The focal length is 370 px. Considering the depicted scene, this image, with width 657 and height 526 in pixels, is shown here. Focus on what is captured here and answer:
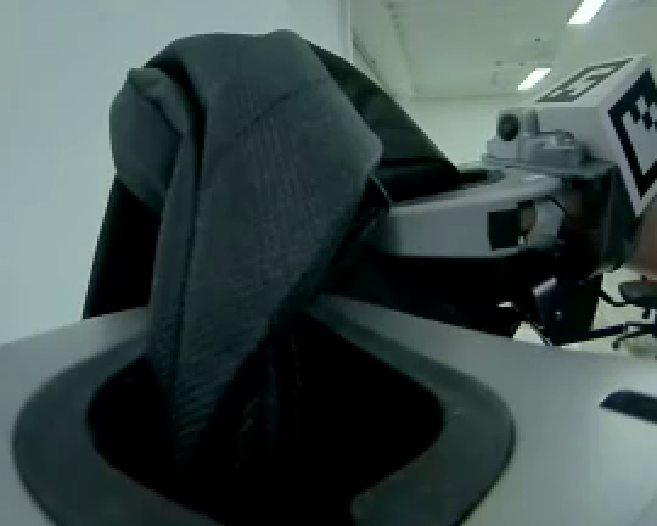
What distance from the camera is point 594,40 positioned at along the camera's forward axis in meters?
3.401

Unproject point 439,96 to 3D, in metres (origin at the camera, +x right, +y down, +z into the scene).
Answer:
(1.929, -2.621, 5.635)

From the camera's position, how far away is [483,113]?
17.828 feet

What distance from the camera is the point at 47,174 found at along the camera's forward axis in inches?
15.83

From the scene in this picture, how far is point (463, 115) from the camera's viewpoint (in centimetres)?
554.5

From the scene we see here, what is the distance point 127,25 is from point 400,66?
4770 mm

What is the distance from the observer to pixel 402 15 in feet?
9.797

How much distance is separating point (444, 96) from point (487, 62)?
1.200m

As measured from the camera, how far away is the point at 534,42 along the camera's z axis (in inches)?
143.93

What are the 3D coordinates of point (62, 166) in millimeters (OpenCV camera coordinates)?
(-373, -112, 422)

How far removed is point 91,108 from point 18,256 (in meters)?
0.246

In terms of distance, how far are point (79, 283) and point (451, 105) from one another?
20.351 ft

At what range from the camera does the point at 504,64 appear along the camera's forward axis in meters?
4.505

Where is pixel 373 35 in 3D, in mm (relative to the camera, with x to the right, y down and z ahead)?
(498, -2056, 2981)

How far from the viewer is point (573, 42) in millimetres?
3538

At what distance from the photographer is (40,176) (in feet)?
1.287
